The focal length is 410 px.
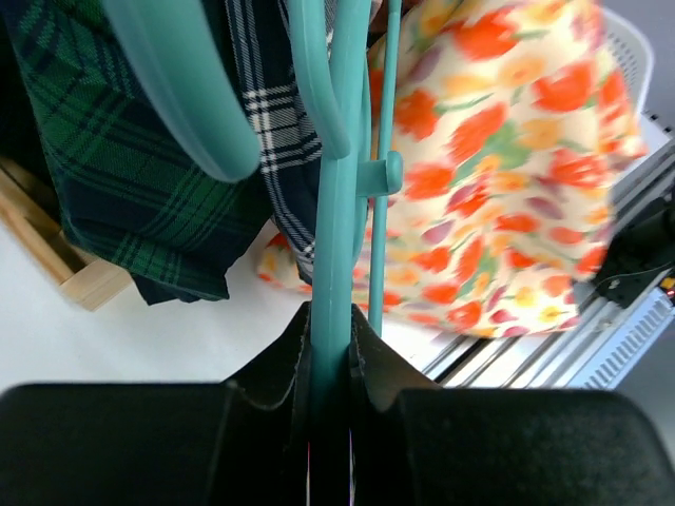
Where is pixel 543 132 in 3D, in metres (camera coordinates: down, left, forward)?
(-0.083, -0.136, 0.271)

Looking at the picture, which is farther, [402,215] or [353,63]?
[402,215]

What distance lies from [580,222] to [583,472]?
0.340m

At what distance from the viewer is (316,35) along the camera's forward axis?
75mm

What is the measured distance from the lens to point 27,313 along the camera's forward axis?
409 millimetres

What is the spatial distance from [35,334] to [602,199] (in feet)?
1.711

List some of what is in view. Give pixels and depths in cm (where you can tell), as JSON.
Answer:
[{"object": "skirt", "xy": [506, 158], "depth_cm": 29.2}, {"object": "hanger bar", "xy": [335, 211]}]

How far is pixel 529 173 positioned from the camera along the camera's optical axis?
30.3 centimetres

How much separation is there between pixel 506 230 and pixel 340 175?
0.939ft

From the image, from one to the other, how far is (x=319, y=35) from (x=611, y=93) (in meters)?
0.270

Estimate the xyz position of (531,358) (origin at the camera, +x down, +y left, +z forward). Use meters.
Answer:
(0.116, -0.218, 0.465)

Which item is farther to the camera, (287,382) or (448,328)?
(448,328)

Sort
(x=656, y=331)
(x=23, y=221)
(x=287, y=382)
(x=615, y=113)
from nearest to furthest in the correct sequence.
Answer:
(x=287, y=382), (x=615, y=113), (x=23, y=221), (x=656, y=331)

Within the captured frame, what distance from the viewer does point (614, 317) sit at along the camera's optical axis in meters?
0.502

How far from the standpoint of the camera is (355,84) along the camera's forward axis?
4.30 inches

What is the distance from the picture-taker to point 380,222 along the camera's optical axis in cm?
19.7

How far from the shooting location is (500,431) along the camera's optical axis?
0.032 m

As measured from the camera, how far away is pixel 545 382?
457 mm
